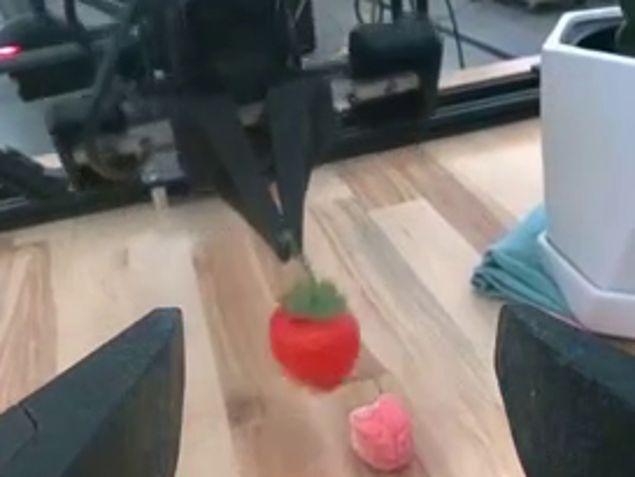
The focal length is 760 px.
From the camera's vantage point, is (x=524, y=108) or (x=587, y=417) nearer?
(x=587, y=417)

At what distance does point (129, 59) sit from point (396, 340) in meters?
0.202

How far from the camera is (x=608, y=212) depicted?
370mm

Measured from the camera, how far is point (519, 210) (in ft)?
1.738

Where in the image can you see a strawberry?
(315, 340)

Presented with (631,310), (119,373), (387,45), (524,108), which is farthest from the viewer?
(524,108)

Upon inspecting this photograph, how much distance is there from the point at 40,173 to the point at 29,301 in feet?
0.471

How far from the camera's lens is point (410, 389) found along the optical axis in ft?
1.232

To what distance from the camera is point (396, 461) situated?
322mm

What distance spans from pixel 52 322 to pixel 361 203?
23.7 cm

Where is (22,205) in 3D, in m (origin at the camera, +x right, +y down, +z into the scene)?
(-0.243, -0.027, 0.605)

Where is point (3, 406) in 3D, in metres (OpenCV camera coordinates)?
(-0.169, 0.090, 0.399)

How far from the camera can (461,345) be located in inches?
15.79

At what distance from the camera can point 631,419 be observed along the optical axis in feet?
0.246

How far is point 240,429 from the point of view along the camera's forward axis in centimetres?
36.2

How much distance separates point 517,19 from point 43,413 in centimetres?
434.0

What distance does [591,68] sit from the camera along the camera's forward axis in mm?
346

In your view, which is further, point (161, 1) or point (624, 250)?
point (624, 250)
